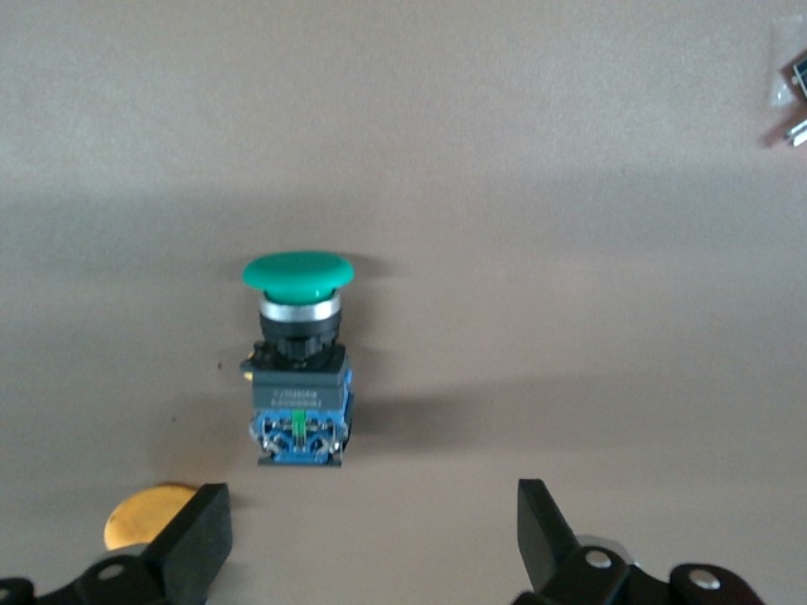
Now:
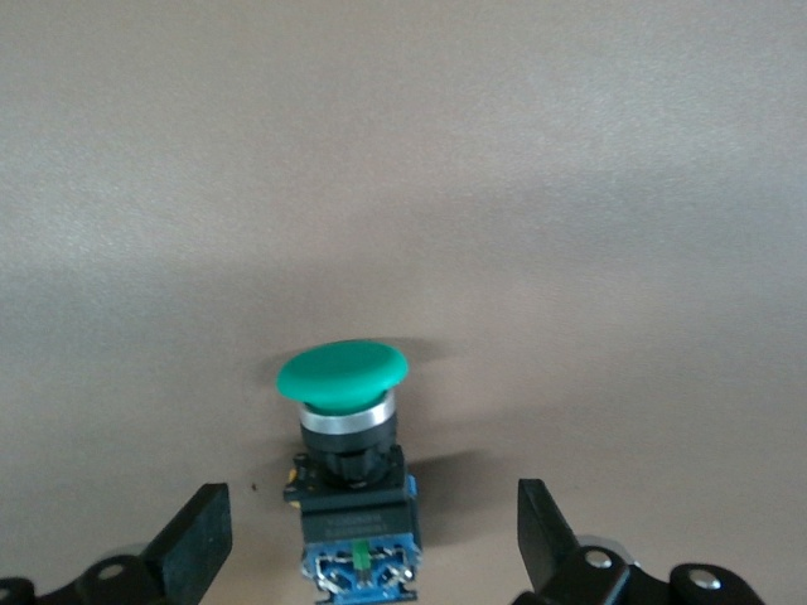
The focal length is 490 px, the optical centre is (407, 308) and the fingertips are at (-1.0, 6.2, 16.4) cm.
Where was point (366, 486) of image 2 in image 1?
[307, 367]
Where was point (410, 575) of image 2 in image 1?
[337, 447]
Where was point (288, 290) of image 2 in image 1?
[264, 203]
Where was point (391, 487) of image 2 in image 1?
[328, 371]
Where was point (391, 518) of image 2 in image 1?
[326, 397]
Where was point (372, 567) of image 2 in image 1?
[307, 436]
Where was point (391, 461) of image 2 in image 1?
[333, 355]
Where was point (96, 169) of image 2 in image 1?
[104, 72]
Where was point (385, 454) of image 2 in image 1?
[326, 345]
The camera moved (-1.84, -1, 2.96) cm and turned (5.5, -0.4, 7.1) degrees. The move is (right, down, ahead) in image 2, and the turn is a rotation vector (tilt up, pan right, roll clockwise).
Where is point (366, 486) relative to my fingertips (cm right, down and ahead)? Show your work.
Same point in image 1: (307, 367)
Lens distortion: small
Corrected for the turn = (307, 367) rotated by (-5.5, 0.4, -7.1) degrees = (320, 427)
Parallax in y = 427 - 486 = -59 px
Pixels from centre = 427 - 308 = 119 px
Depth = (focal length × move down - pixels from centre × move ahead) / parallax = (490 × (-1) - 119 × 2.96) / (-59) = (-490 - 352.24) / (-59) = -842.24 / (-59) = 14.3 cm
Right of the camera = (x - centre x) × depth / focal length = (366 - 407) × 14.3 / 490 = -1.2 cm
Down from the camera = (y - centre y) × depth / focal length = (486 - 308) × 14.3 / 490 = 5.2 cm
From the fingertips = (right, down, depth) - fingertips = (-1.2, 5.2, 14.3) - (-1.0, 6.2, 16.4) = (-0.2, -1.0, -2.1) cm
Is that point where the fingertips would close? maybe
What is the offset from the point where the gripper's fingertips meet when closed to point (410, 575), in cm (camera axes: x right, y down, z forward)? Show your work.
Same point in image 1: (337, 447)
Lens distortion: small
Corrected for the turn = (337, 447) rotated by (-5.5, 0.4, -7.1) degrees = (359, 507)
Parallax in y = 507 - 575 = -68 px
Pixels from centre = 507 - 308 = 199 px
Depth = (focal length × move down - pixels from centre × move ahead) / parallax = (490 × (-1) - 199 × 2.96) / (-68) = (-490 - 589.04) / (-68) = -1079.04 / (-68) = 15.9 cm
Right of the camera = (x - centre x) × depth / focal length = (410 - 407) × 15.9 / 490 = 0.1 cm
Down from the camera = (y - centre y) × depth / focal length = (575 - 308) × 15.9 / 490 = 8.7 cm
From the fingertips = (right, down, depth) - fingertips = (0.1, 8.7, 15.9) - (-1.0, 6.2, 16.4) = (1.1, 2.5, -0.5) cm
Is that point where the fingertips would close? no
